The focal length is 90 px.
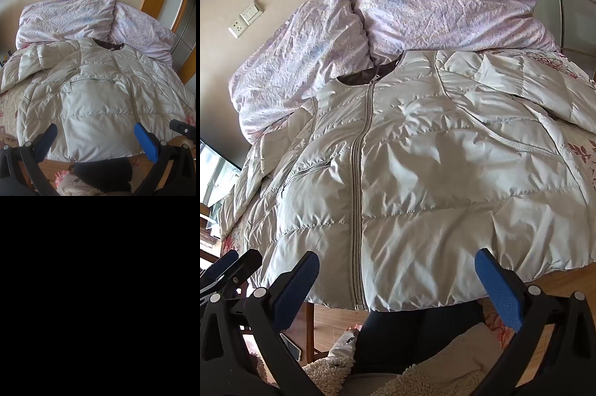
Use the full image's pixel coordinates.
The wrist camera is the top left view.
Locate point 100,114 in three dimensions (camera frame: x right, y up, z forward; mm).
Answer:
(6, -33, 184)

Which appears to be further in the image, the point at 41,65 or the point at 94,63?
the point at 94,63

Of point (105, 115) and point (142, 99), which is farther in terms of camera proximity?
point (142, 99)

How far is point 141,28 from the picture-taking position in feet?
1.36

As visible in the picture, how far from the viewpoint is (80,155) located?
0.14 metres

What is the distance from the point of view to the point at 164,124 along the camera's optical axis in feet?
0.69

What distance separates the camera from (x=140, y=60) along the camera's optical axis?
0.43 meters

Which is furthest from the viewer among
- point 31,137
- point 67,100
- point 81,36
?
point 81,36

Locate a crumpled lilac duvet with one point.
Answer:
(69, 19)

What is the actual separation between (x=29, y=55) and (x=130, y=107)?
0.41m

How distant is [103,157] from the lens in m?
0.14

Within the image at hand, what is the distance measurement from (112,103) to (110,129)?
58 millimetres

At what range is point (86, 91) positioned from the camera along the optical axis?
0.686 ft

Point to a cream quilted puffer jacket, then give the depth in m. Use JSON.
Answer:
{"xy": [96, 96], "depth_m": 0.204}

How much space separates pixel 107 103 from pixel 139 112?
93 mm

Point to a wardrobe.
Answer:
(194,37)

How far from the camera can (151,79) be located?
0.33 metres

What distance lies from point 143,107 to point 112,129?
122 mm

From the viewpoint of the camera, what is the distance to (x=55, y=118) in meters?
0.19

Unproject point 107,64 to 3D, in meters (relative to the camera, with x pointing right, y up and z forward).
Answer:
(0.037, 0.125, 0.326)
